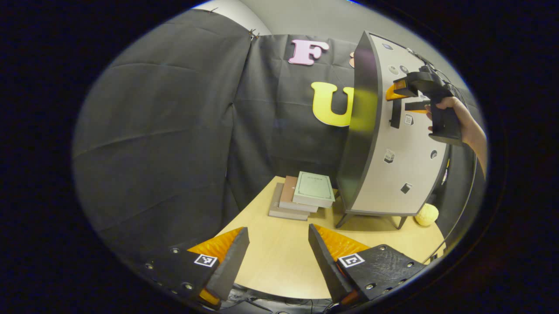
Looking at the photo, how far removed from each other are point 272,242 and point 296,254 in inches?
4.03

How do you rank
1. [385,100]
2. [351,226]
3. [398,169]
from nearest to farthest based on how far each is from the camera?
[385,100] < [398,169] < [351,226]

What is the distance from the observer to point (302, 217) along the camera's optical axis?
21.85 inches

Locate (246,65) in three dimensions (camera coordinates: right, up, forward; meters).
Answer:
(-0.235, 0.775, 0.770)

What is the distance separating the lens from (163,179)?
522mm

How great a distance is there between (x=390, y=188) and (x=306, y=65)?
0.971m

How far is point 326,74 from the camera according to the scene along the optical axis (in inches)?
29.39

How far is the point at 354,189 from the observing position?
1.409ft

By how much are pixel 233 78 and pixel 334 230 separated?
44.03 inches

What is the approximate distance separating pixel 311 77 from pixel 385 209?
37.40 inches

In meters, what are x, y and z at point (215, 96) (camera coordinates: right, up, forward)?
(-0.370, 0.414, 0.671)

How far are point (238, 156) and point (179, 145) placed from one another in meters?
0.431

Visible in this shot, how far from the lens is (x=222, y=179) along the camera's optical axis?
0.887 metres

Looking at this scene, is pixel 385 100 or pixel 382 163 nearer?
pixel 385 100

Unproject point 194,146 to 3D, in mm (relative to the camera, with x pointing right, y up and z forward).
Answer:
(-457, 81, 658)

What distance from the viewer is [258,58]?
2.486 feet

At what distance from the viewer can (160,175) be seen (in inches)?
20.01

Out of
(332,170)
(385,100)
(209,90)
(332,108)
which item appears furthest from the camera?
(332,170)

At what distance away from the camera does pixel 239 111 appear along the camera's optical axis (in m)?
0.859

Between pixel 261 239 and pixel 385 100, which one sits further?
pixel 261 239

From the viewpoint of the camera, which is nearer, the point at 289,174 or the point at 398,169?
the point at 398,169

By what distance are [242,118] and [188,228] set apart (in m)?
0.930

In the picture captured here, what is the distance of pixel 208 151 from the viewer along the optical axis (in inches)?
29.23
